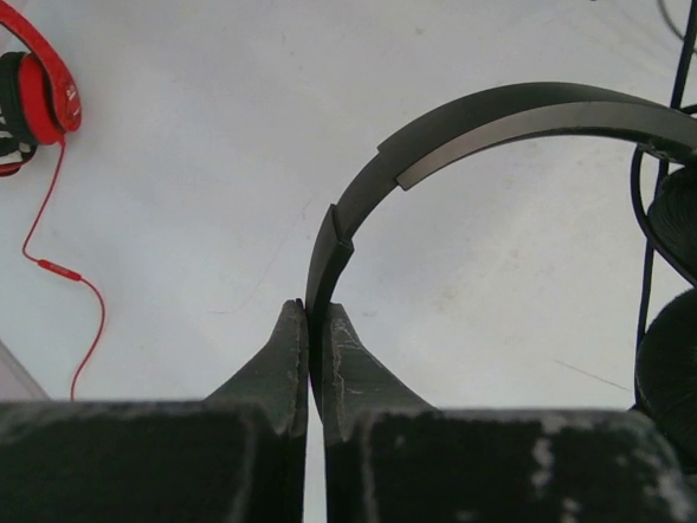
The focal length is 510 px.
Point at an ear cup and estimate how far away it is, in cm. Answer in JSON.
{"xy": [32, 77], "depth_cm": 46.3}
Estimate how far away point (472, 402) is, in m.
0.42
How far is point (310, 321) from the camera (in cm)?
12.4
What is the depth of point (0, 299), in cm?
60.0
